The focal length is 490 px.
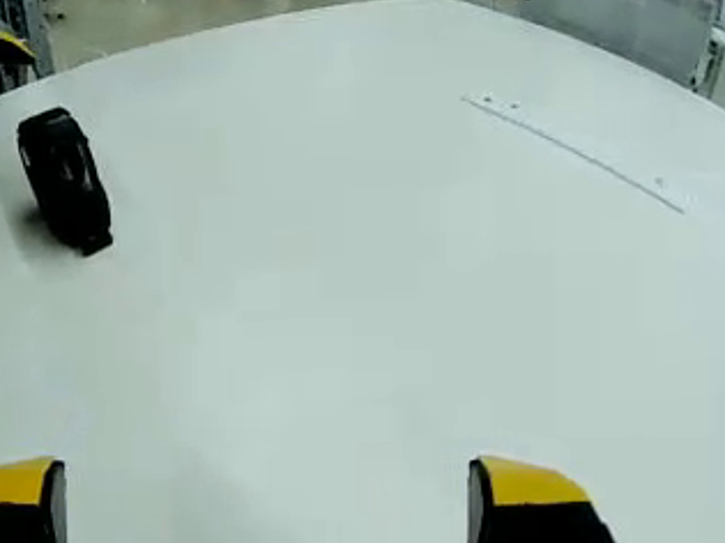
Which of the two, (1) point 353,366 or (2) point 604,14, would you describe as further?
(2) point 604,14

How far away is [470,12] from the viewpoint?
3.197 feet

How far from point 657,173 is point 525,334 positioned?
34.6 centimetres

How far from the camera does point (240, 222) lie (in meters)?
0.343

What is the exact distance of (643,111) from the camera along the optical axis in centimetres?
63.7

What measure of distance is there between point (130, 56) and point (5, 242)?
439 millimetres

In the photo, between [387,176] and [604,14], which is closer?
[387,176]

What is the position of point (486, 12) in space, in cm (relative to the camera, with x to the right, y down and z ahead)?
(31.8, -59.5, 100.8)

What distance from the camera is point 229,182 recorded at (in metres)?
0.381

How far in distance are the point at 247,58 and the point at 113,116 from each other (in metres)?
0.228

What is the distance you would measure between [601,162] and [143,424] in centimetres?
49.7

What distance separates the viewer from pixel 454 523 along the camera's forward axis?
0.202 metres

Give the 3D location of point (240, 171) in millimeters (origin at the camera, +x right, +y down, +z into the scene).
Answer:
(-102, -84, 393)

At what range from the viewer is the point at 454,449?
0.232 metres

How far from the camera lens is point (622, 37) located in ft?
3.038

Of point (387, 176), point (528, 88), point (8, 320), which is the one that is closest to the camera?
point (8, 320)

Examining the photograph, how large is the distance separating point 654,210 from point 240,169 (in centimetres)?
40.3

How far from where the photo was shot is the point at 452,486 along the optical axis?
0.217m

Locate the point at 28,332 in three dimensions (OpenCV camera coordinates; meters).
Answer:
(-0.200, 0.041, 0.244)

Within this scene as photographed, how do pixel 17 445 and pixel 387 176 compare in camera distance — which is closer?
pixel 17 445

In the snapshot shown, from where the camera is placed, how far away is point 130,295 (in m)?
0.279

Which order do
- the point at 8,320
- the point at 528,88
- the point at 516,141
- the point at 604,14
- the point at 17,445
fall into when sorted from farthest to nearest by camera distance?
the point at 604,14 → the point at 528,88 → the point at 516,141 → the point at 8,320 → the point at 17,445

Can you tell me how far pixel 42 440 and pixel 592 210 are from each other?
17.70 inches
